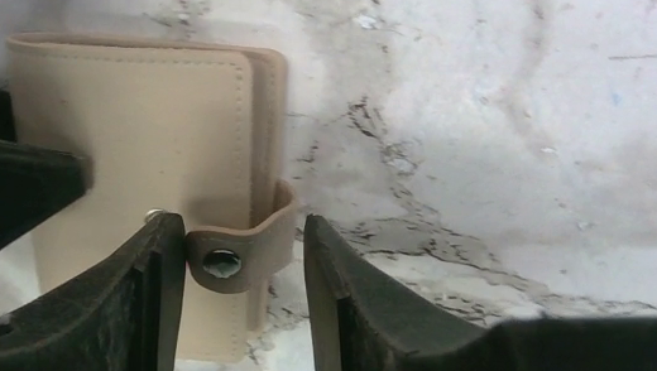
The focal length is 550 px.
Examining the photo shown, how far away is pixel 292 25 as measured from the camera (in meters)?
0.154

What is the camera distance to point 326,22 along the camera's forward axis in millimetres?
153

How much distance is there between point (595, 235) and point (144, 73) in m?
0.145

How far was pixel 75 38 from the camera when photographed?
6.02 inches

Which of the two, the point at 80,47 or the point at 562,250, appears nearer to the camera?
the point at 80,47

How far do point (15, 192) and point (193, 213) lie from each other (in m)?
0.048

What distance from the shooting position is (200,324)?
0.173 m

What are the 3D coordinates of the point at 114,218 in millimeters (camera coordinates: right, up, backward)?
(-64, -10, -159)

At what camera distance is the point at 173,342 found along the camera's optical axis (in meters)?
0.126

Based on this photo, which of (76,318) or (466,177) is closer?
(76,318)

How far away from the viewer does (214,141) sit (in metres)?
0.147

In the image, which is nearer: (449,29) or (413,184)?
(449,29)

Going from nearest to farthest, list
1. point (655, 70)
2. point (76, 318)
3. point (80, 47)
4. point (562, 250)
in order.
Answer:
point (76, 318) < point (80, 47) < point (655, 70) < point (562, 250)

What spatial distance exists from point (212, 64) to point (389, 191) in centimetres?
7.0

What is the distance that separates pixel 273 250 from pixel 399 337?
9.3cm

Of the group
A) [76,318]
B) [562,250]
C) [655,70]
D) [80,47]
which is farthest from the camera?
[562,250]

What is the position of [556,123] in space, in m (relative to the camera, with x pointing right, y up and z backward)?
(0.065, 0.018, -0.166)

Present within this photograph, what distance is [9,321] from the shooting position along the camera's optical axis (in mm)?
74

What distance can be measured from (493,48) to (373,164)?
4.8 centimetres

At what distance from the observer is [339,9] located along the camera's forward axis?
5.98 inches

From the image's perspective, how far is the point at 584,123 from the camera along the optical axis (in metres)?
0.166

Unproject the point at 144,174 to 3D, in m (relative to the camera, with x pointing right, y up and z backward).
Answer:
(-0.053, 0.003, -0.152)
